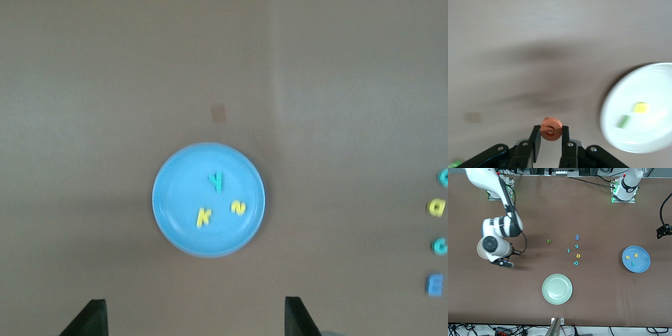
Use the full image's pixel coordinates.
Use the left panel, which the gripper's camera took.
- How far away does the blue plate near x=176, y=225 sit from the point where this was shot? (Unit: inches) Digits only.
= 21.7
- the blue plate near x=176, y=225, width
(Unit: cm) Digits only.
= 19.9
